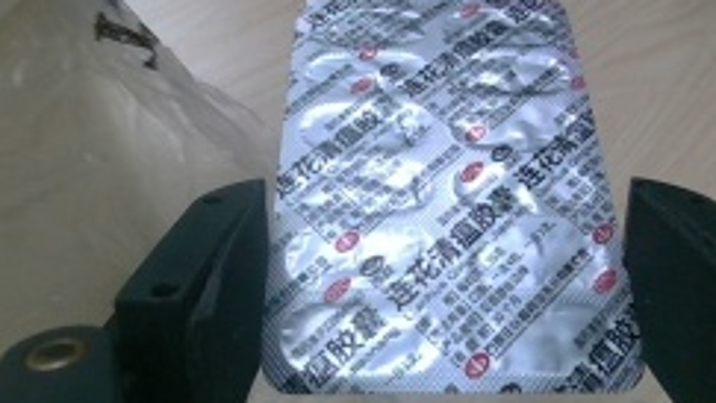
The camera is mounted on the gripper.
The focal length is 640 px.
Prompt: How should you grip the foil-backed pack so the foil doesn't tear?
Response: Gently, by its side edges.

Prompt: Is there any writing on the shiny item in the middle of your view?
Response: Yes, it has writing printed across it.

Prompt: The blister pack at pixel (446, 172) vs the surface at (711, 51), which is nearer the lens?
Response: The blister pack at pixel (446, 172).

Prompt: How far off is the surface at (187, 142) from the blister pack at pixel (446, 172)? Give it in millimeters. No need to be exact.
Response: 95 mm.

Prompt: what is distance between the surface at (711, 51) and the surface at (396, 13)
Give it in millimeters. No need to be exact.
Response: 248 mm.

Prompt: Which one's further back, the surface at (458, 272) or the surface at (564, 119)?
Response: The surface at (564, 119).

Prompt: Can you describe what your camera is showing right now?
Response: A silver foil blister pack printed with black Chinese characters and small red ovals fills the middle of the view, with my dark gripper jaws on either side of it. To the left is a clear, crinkled plastic bag or sheet with some dark printing on it. A light wood-look surface lies behind them.

